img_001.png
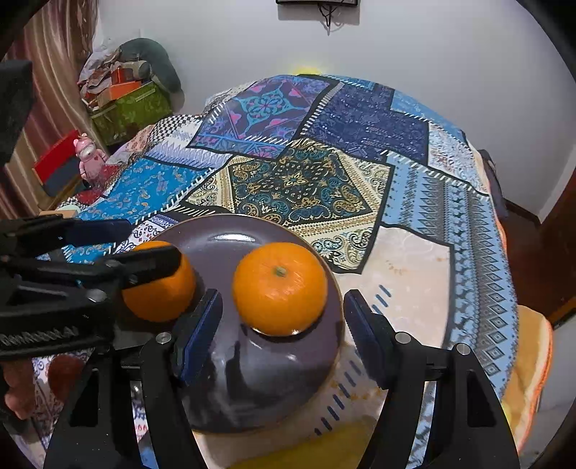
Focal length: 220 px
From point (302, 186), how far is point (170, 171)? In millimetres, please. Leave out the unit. 250
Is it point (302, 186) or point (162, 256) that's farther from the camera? point (302, 186)
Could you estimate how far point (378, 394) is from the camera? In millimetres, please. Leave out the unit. 127
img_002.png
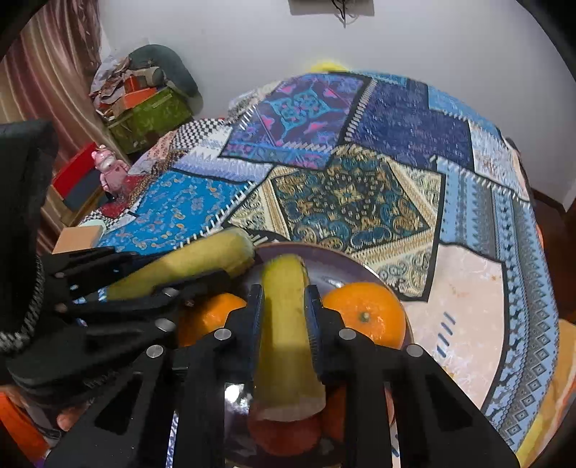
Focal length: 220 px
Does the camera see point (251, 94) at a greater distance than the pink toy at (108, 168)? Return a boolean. False
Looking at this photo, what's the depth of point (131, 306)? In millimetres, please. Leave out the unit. 81
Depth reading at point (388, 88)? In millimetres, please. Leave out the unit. 340
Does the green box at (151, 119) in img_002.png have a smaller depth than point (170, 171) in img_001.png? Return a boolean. False
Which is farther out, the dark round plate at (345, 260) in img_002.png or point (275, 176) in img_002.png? point (275, 176) in img_002.png
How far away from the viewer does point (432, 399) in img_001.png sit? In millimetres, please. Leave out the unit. 107
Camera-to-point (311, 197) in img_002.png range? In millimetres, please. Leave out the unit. 257
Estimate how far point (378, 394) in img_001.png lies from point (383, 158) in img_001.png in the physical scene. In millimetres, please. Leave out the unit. 295
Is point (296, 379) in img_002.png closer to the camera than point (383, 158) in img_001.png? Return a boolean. True
